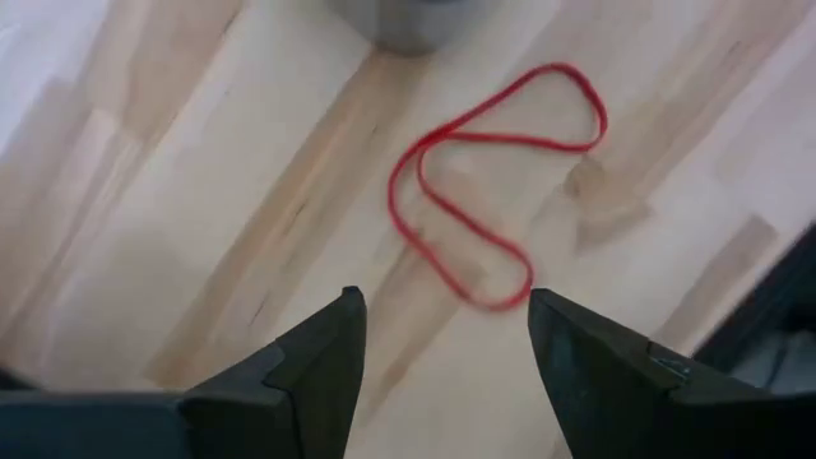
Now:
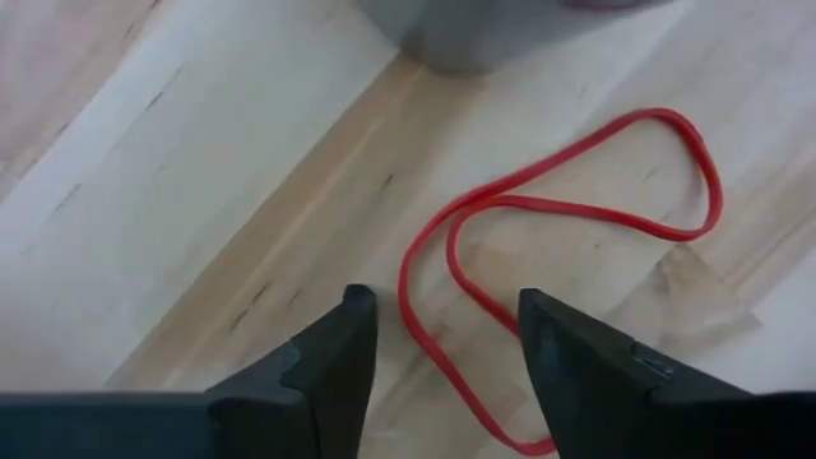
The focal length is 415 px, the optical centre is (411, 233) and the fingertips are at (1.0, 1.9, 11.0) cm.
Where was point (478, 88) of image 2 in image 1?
[429, 63]
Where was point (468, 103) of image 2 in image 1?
[423, 75]
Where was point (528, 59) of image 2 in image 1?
[461, 38]
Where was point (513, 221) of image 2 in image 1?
[461, 149]
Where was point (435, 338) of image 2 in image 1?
[416, 235]
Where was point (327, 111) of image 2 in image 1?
[332, 89]
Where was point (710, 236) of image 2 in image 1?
[605, 149]
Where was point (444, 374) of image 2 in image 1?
[425, 259]
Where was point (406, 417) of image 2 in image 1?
[403, 289]
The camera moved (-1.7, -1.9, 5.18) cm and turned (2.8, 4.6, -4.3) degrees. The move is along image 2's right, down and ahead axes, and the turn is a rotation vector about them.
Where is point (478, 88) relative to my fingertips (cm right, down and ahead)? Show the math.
Match in image 1: (429, 63)
Lens distortion: small
With the camera's turn undone = (429, 63) rotated by (-2.8, -4.6, 4.3) degrees = (407, 87)
Shift in x = 407 - 478 = -71 px
Pixels from centre = 407 - 411 = -4 px
Depth = (focal length * move right - pixels from centre * move ahead) / shift = (415 * (-1.7) - (-4) * 5.18) / (-71) = (-705.5 - (-20.72)) / (-71) = -684.78 / (-71) = 9.6 cm
Right of the camera = (x - centre x) * depth / focal length = (478 - 411) * 9.6 / 415 = 1.5 cm
Down from the camera = (y - centre y) * depth / focal length = (88 - 233) * 9.6 / 415 = -3.4 cm
Offset = (right, down, depth) - fingertips = (1.5, -3.4, 9.6) - (1.0, 1.9, 11.0) = (0.5, -5.3, -1.4) cm
Between the fingers? no
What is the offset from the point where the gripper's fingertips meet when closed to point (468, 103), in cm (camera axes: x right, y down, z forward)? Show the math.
Match in image 1: (423, 75)
Lens distortion: small
With the camera's turn undone = (423, 75) rotated by (-2.8, -4.6, 4.3) degrees = (401, 98)
Shift in x = 401 - 468 = -67 px
Pixels from centre = 401 - 411 = -10 px
Depth = (focal length * move right - pixels from centre * move ahead) / shift = (415 * (-1.7) - (-10) * 5.18) / (-67) = (-705.5 - (-51.8)) / (-67) = -653.7 / (-67) = 9.8 cm
Right of the camera = (x - centre x) * depth / focal length = (468 - 411) * 9.8 / 415 = 1.3 cm
Down from the camera = (y - centre y) * depth / focal length = (103 - 233) * 9.8 / 415 = -3.1 cm
Offset = (right, down, depth) - fingertips = (1.3, -3.1, 9.8) - (1.0, 1.9, 11.0) = (0.3, -5.0, -1.2) cm
Between the fingers? no
